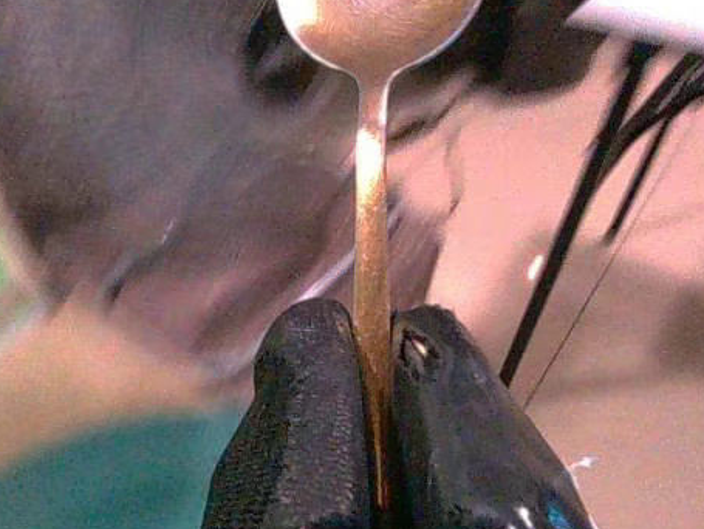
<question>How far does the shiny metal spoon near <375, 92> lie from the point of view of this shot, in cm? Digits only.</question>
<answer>11.8</answer>
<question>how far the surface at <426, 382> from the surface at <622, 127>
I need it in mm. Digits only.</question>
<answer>804</answer>
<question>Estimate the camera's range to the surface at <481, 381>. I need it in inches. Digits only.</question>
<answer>2.8</answer>
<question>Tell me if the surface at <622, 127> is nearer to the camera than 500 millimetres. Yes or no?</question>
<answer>no</answer>
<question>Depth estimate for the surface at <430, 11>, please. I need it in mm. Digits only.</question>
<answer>121</answer>
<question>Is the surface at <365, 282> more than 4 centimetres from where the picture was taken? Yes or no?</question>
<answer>yes</answer>
